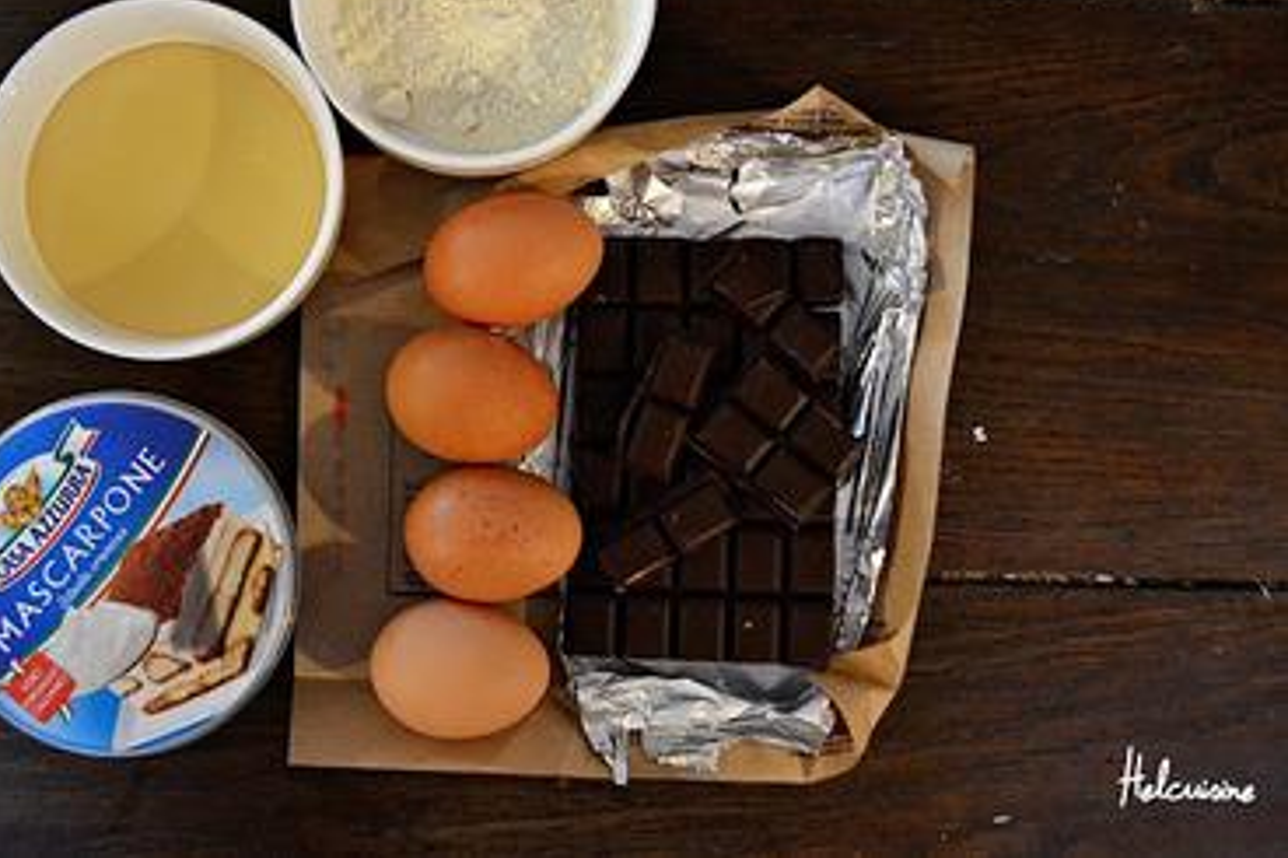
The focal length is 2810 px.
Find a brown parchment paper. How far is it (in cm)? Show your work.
Location: (379, 467)
Opposite edges: (302, 565), (960, 306)
Span in pixels = sqrt((960 - 302)^2 + (565 - 306)^2) = 707 px
Actual span: about 22.5 cm
Distance = focal length * actual span / span in pixels = 2810 * 22.5 / 707 = 89.4 cm
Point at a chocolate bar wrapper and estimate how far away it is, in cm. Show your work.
Location: (873, 386)
Opposite edges: (712, 765), (817, 120)
Span in pixels = sqrt((817 - 712)^2 + (765 - 120)^2) = 653 px
Actual span: about 20.7 cm
Distance = focal length * actual span / span in pixels = 2810 * 20.7 / 653 = 89.1 cm
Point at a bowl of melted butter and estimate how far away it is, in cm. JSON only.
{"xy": [159, 180], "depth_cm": 87.9}
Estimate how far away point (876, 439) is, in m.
0.892
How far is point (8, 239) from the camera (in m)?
0.862
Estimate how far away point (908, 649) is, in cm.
88.5
